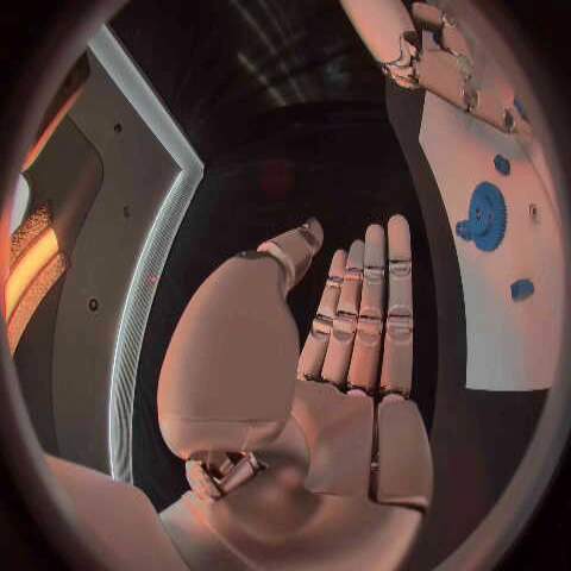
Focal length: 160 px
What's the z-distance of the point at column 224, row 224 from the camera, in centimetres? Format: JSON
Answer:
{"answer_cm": 102.1}
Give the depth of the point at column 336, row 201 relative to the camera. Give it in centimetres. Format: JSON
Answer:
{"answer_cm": 78.4}
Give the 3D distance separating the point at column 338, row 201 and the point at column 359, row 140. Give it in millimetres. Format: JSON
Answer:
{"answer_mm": 471}
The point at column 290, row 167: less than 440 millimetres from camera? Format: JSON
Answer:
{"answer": false}
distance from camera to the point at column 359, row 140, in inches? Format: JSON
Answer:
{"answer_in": 33.4}
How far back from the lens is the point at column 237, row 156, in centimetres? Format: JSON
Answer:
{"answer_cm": 132.5}
